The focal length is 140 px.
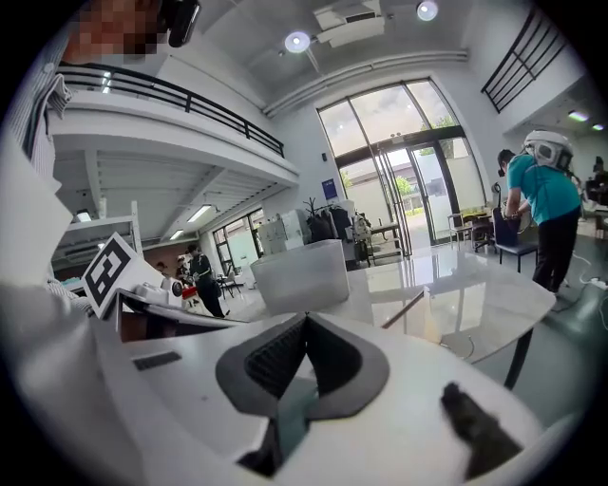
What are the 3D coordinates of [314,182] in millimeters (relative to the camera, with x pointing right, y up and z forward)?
(194, 1492, 3402)

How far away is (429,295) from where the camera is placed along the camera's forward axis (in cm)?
36.1

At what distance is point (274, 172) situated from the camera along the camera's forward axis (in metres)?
2.706

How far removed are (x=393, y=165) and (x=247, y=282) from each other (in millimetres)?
5414

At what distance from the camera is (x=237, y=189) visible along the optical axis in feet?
10.903

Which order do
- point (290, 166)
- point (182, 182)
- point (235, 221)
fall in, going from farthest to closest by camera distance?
1. point (235, 221)
2. point (290, 166)
3. point (182, 182)

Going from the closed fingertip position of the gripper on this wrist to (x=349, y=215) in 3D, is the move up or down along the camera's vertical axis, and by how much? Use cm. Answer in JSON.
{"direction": "up", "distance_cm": 64.1}

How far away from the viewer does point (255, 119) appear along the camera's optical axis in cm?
281.4

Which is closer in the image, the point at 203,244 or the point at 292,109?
the point at 292,109

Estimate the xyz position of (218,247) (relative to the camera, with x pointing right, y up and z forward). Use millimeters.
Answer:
(-3323, -173, 4911)

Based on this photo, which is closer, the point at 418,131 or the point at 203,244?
the point at 418,131

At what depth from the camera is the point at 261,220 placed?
4.400 m

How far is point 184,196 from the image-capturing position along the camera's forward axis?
256.5 cm

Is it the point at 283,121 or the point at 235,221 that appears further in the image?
the point at 235,221

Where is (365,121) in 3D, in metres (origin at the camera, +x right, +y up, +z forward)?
(1.492, 3.107, 2.887)

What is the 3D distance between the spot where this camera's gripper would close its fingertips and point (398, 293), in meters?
0.505

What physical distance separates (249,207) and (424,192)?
4.834 meters

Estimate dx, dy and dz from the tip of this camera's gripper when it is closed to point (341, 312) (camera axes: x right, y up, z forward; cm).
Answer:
(12.5, -18.9, 35.1)

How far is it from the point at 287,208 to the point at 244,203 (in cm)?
152.5

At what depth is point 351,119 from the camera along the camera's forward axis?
9.846 ft

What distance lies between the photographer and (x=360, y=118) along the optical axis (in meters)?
2.909

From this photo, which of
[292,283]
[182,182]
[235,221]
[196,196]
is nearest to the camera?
[292,283]

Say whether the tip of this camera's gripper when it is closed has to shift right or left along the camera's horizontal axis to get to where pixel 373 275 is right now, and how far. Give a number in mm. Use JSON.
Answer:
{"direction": "right", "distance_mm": 349}

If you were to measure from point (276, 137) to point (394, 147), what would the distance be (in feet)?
10.486

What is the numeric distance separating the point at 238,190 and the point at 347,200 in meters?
2.711

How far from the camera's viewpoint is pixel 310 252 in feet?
1.600

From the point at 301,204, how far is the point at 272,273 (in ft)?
10.909
